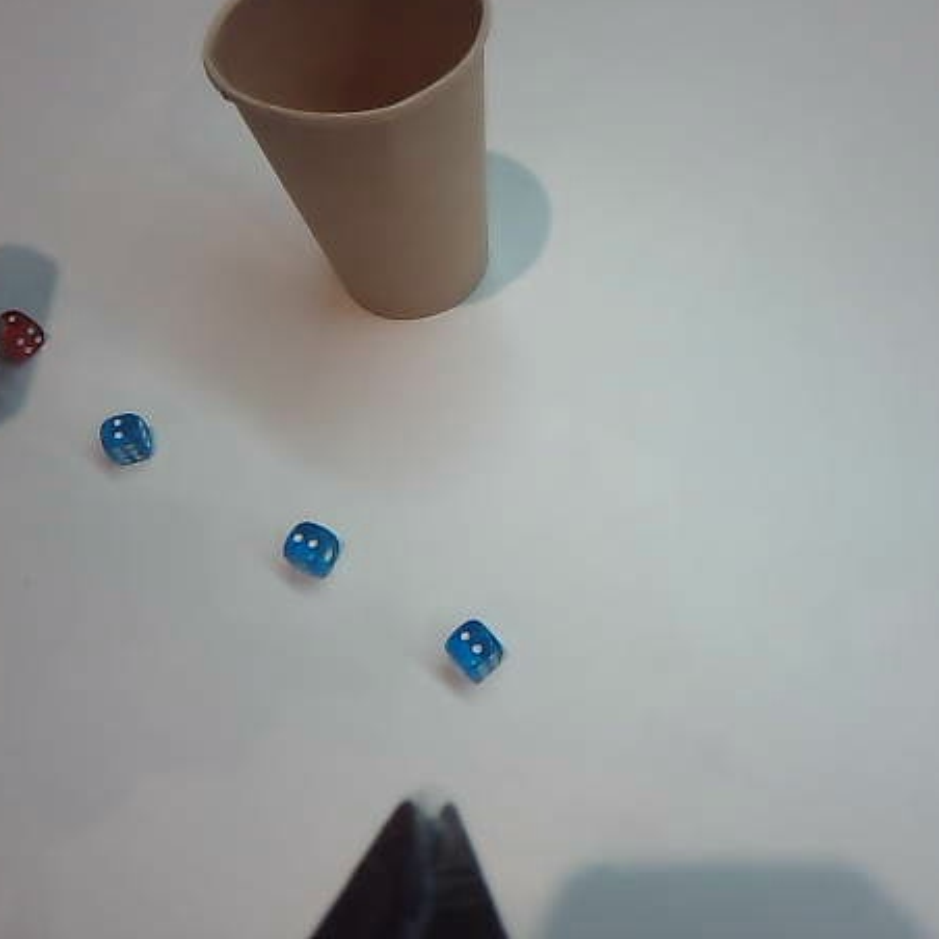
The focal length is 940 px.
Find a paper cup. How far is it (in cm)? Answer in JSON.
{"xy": [366, 150], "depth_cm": 24.2}
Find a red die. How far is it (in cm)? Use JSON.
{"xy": [25, 333], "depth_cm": 31.6}
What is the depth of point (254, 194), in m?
0.354
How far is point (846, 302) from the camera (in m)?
0.302
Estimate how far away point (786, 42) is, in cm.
36.7
